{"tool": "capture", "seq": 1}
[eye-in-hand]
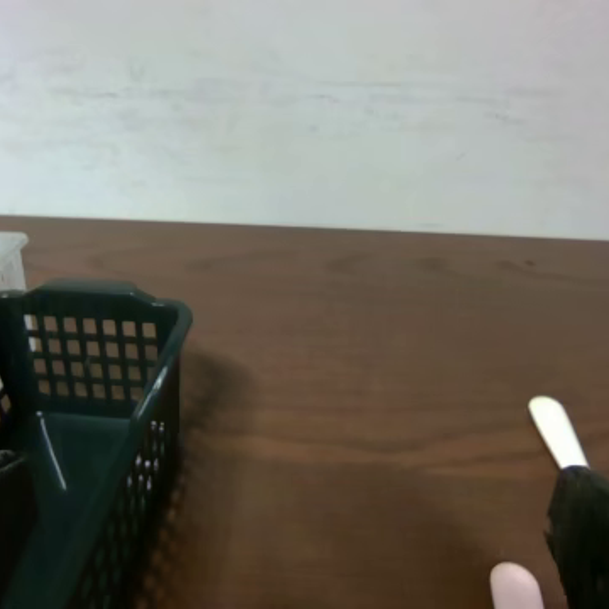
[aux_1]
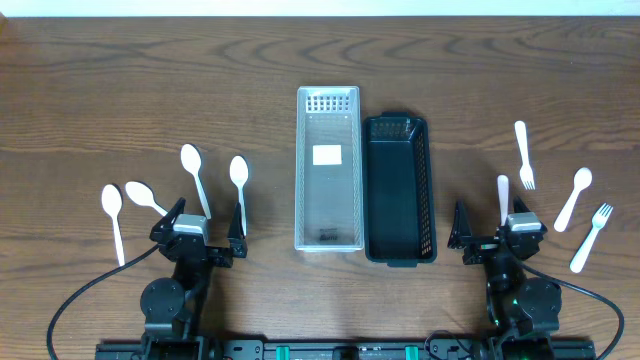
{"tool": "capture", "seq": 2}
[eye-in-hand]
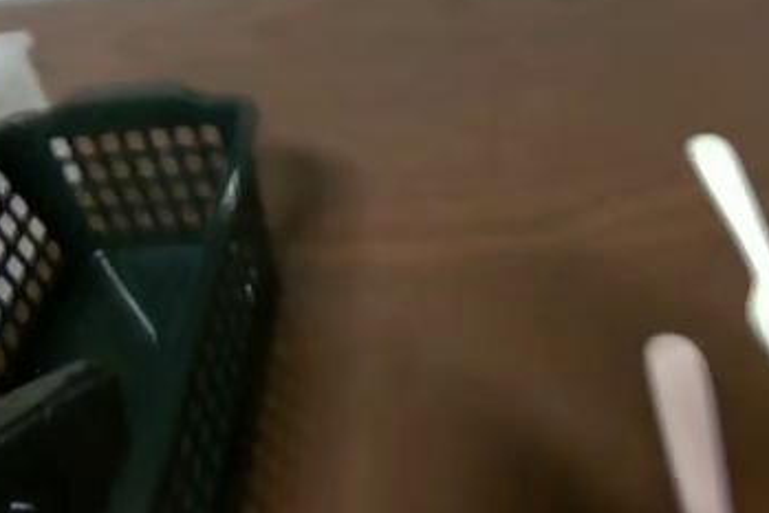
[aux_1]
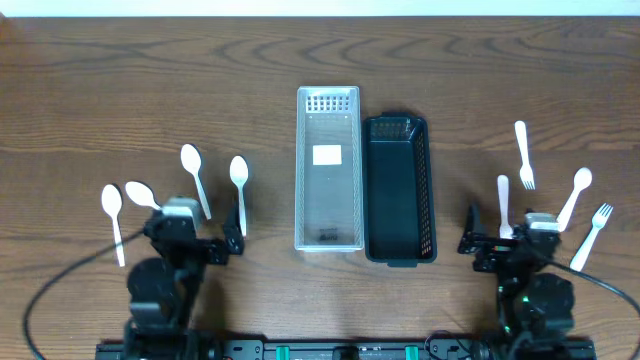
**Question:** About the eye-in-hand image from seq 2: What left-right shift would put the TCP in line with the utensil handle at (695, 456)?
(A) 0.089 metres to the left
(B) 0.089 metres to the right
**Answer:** (B)

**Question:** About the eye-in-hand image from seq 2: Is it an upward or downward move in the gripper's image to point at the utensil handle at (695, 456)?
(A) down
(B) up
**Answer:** (A)

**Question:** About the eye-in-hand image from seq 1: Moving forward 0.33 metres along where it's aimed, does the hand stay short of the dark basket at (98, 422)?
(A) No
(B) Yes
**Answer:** (A)

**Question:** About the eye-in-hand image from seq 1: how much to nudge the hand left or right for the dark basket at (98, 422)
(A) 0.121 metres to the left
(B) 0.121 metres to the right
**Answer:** (A)

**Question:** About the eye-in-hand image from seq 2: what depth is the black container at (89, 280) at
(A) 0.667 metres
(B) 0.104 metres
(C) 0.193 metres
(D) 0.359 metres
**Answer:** (D)

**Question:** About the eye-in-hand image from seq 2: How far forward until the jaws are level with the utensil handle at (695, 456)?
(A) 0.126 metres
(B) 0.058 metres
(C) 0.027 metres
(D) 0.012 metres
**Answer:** (A)

